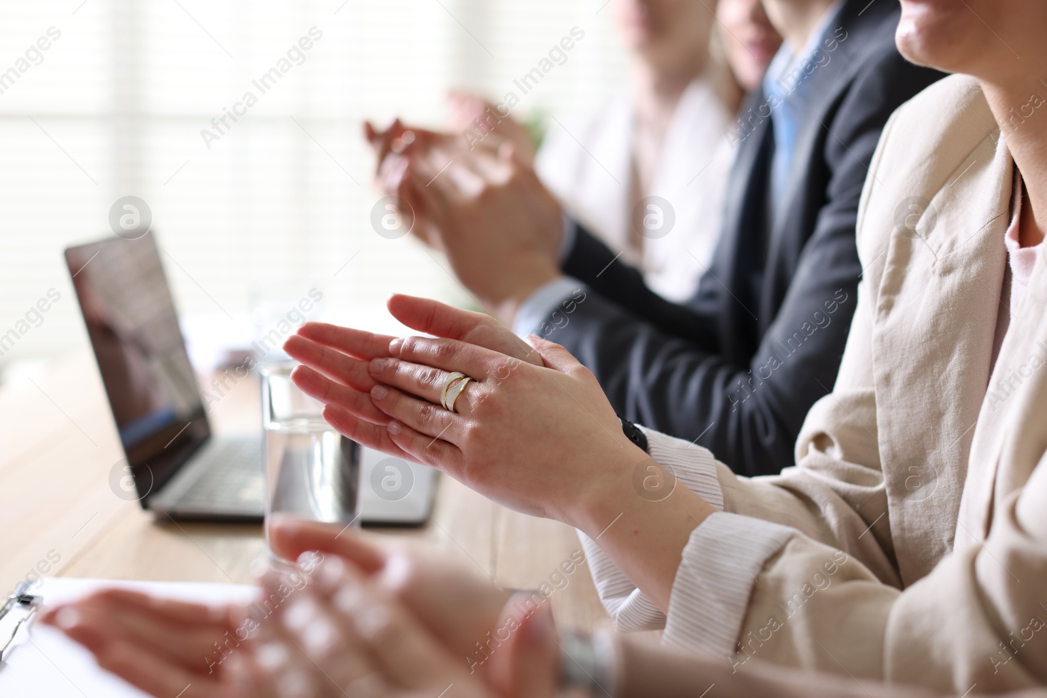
How long is the laptop in actual size? about 14 inches
Looking at this picture, how long is the glass of water at (x=306, y=455)? about 5 inches
Would a ruler show the striped sleeve cuff at (x=603, y=565) as wider than 8 inches? Answer yes or no. no
3.4 inches of clearance, enough for the glass of water at (x=306, y=455)? Answer yes or no. yes
